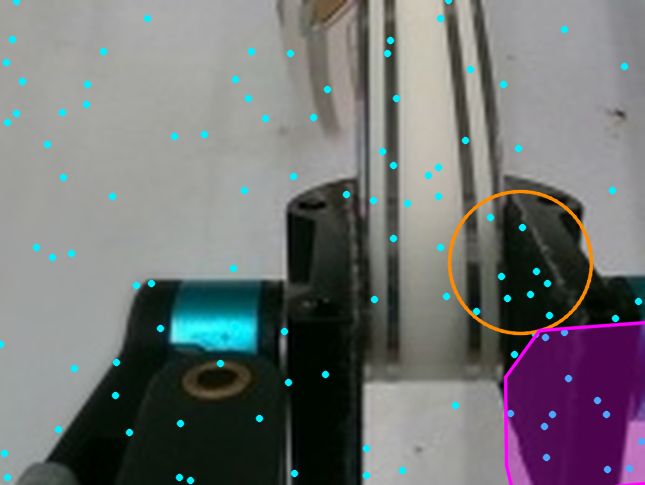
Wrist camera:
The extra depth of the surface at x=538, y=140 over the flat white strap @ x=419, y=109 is 7.7 in.
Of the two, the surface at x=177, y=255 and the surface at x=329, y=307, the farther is the surface at x=177, y=255.
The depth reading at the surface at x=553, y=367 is 3.0 in.
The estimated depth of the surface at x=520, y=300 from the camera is 3.2 in.
